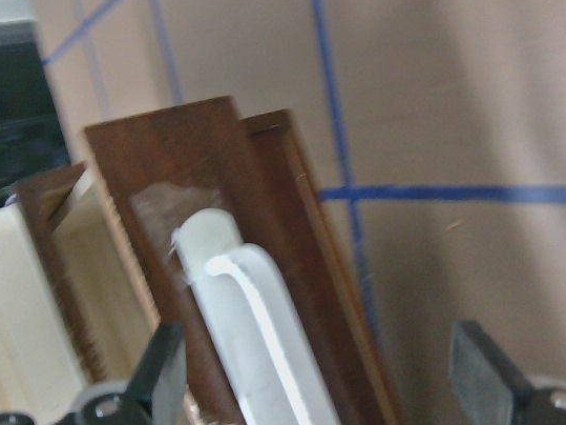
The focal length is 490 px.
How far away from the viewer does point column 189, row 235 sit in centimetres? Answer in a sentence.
The camera sees point column 189, row 235 at a depth of 21.4 cm.

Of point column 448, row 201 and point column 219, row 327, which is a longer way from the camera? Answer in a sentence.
Comparing point column 219, row 327 and point column 448, row 201, the more distant object is point column 448, row 201.

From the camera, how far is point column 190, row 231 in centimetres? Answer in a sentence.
The distance from the camera to point column 190, row 231 is 21.5 cm.

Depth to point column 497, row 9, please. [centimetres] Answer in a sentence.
From the lens, point column 497, row 9 is about 24.6 cm away.

